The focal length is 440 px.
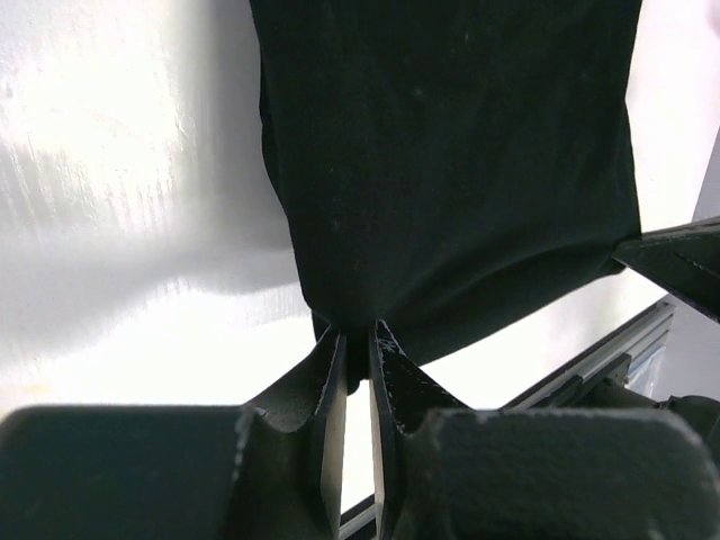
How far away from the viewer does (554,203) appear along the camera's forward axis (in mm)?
259

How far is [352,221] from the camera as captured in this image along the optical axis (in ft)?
0.498

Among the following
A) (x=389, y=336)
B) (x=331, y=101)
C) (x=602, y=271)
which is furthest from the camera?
(x=602, y=271)

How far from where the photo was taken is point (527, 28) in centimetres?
21.6

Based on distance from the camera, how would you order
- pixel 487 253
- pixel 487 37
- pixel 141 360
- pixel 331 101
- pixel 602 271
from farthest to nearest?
pixel 602 271 > pixel 487 253 > pixel 487 37 > pixel 141 360 > pixel 331 101

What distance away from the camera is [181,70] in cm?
14.6

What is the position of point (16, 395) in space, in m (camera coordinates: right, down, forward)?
(-0.111, 0.039, 0.145)

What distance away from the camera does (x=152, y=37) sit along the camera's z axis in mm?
138

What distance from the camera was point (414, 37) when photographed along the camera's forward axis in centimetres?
17.3

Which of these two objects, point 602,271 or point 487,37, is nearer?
point 487,37

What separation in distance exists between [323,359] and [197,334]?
92mm

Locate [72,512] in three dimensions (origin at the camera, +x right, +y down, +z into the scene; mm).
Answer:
(-19, 16, 30)

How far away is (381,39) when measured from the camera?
0.163m

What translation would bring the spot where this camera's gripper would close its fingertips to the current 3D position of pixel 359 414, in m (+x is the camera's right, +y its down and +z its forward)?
(0.005, 0.064, 0.110)

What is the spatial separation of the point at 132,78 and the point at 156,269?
64 mm

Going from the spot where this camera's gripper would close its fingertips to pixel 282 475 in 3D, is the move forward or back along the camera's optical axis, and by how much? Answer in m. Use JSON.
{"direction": "back", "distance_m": 0.102}

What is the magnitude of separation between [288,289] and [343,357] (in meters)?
0.094

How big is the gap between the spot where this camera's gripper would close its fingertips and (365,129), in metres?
0.070

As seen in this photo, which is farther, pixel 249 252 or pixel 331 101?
pixel 249 252

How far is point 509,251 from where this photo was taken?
0.242 metres

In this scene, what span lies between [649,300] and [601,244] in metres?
0.408

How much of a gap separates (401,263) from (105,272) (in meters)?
0.109

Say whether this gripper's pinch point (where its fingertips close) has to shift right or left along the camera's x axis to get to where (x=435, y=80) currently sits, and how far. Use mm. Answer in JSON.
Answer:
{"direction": "right", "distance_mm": 36}

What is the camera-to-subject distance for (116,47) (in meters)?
0.133

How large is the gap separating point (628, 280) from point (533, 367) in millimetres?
209

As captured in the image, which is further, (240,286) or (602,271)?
(602,271)

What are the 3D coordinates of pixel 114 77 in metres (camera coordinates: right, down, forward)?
(-0.073, -0.061, 0.135)
